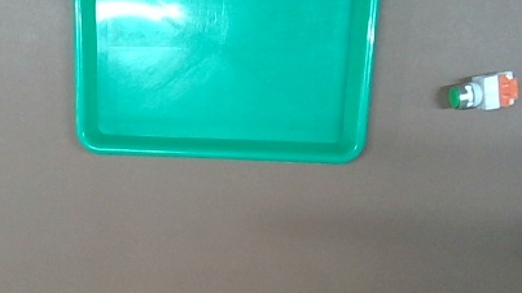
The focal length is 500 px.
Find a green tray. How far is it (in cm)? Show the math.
Location: (224, 38)
Edge pixels: (76, 42), (373, 46)
Size in pixels = √((373 - 76)² + (46 - 42)²) = 297 px
Real size ≈ 33.4 cm
Depth = focal length × real size / size in pixels = 500 × 33.4 / 297 = 56.2 cm
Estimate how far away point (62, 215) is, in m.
0.645
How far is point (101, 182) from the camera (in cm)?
63.1
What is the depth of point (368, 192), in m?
0.610
